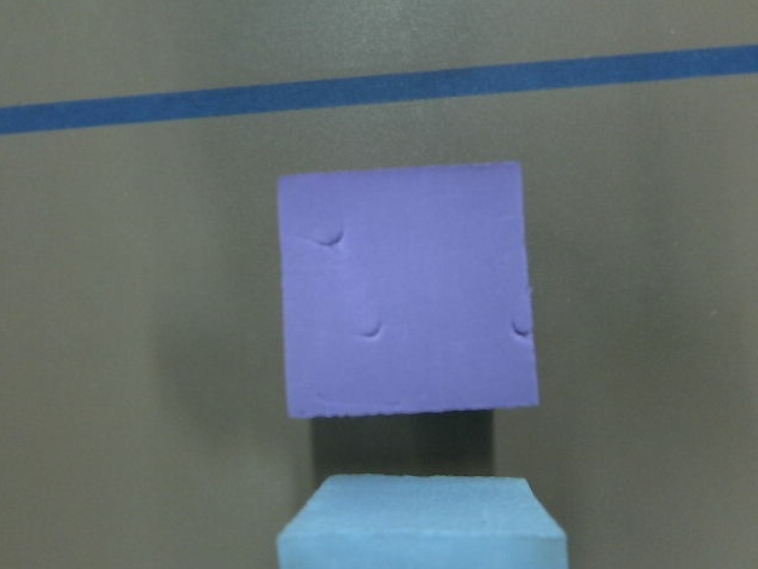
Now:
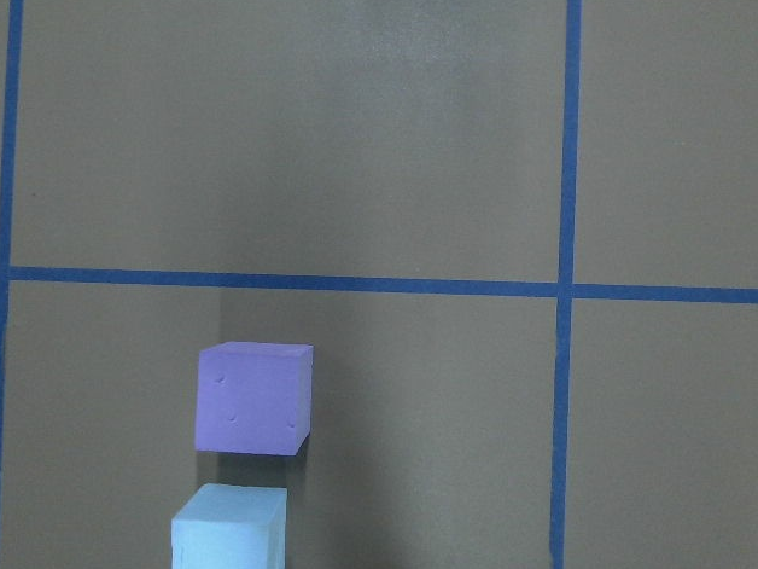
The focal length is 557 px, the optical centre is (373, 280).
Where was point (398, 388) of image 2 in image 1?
[666, 270]
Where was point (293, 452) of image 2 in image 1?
[534, 397]
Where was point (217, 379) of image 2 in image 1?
[327, 242]
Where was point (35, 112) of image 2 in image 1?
out of view
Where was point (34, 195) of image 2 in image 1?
out of view
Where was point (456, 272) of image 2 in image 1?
[752, 29]
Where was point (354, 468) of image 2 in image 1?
[594, 442]
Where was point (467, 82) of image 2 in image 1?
out of view
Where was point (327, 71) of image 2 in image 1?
out of view
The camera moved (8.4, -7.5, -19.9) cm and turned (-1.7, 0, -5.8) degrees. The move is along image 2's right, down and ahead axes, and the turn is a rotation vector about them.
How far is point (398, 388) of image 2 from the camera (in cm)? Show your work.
In image 1: (666, 270)
Lens distortion: small
With the camera's turn undone = (666, 270) rotated by (1.7, 0, 5.8) degrees = (666, 283)
Shift in x = 666 - 398 = 268 px
Pixels from centre = 666 - 373 = 293 px
Depth = (focal length * move right - pixels from centre * move ahead) / shift = (557 * 8.4 - 293 * (-19.9)) / 268 = (4678.8 - (-5830.7)) / 268 = 10509.5 / 268 = 39.2 cm
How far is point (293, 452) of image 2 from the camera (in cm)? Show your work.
In image 1: (534, 397)
Lens distortion: small
With the camera's turn undone = (534, 397) rotated by (1.7, 0, 5.8) degrees = (521, 395)
Shift in x = 521 - 293 = 228 px
Pixels from centre = 521 - 373 = 148 px
Depth = (focal length * move right - pixels from centre * move ahead) / shift = (557 * 8.4 - 148 * (-19.9)) / 228 = (4678.8 - (-2945.2)) / 228 = 7624 / 228 = 33.4 cm
